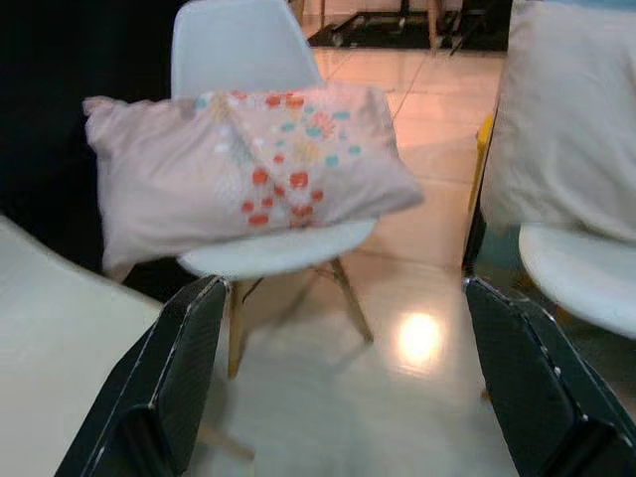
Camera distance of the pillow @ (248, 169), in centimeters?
Its depth is about 67.8 cm.
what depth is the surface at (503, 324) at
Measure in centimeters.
The depth is 9.0 cm.
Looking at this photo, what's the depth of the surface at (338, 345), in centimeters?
About 101.4 cm.
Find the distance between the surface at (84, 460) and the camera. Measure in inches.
Maybe 2.4 in.
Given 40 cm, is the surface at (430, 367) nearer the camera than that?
No.
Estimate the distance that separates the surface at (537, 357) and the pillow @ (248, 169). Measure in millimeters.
~637 mm
